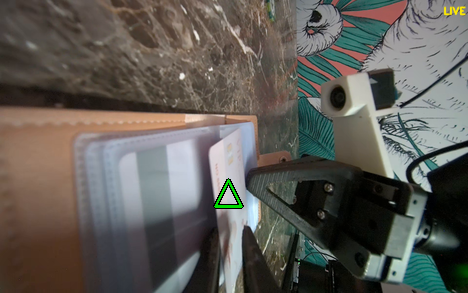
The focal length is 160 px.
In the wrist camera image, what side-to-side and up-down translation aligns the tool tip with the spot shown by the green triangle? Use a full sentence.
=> The alignment correction needed for the spot shown by the green triangle in the gripper's own frame is 0.0 cm to the right and 1.4 cm up.
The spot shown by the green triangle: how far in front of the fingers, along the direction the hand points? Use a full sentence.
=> Projected onto the approach axis, the distance from the fingertips to the spot shown by the green triangle comes to 1.7 cm.
